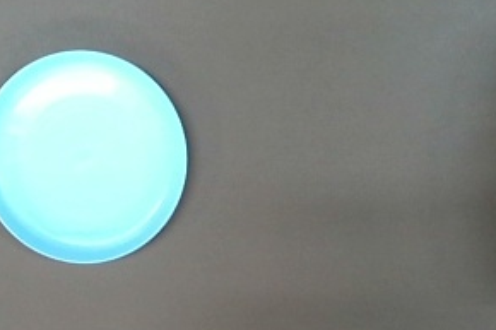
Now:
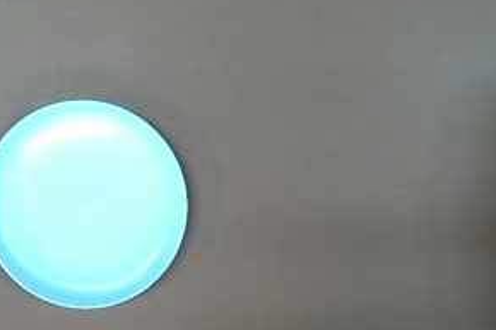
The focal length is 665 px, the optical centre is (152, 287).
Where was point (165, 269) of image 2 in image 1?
[164, 223]
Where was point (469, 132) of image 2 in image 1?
[474, 83]
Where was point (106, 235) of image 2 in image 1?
[105, 189]
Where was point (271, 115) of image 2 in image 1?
[272, 66]
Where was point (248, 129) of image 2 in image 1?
[249, 80]
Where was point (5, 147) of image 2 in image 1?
[3, 100]
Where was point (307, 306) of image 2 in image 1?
[307, 262]
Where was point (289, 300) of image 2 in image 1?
[290, 255]
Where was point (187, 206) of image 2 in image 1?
[186, 159]
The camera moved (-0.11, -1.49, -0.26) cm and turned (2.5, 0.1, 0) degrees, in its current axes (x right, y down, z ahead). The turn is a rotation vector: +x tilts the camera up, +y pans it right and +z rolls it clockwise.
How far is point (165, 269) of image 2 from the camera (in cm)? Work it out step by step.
In image 1: (164, 223)
Lens distortion: small
Corrected for the turn = (164, 223) rotated by (-2.5, -0.1, 0) degrees = (163, 252)
Disparity in y = 252 - 269 = -17 px
Pixels from centre = 252 - 287 = -35 px
Depth = (focal length * move down - pixels from centre * move ahead) / disparity = (665 * (-1.49) - (-35) * (-0.26)) / (-17) = (-990.85 - 9.1) / (-17) = -999.95 / (-17) = 58.8 cm
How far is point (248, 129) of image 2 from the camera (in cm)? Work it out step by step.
In image 1: (249, 80)
Lens distortion: small
Corrected for the turn = (249, 80) rotated by (-2.5, -0.1, 0) degrees = (247, 111)
Disparity in y = 111 - 129 = -18 px
Pixels from centre = 111 - 287 = -176 px
Depth = (focal length * move down - pixels from centre * move ahead) / disparity = (665 * (-1.49) - (-176) * (-0.26)) / (-18) = (-990.85 - 45.76) / (-18) = -1036.61 / (-18) = 57.6 cm
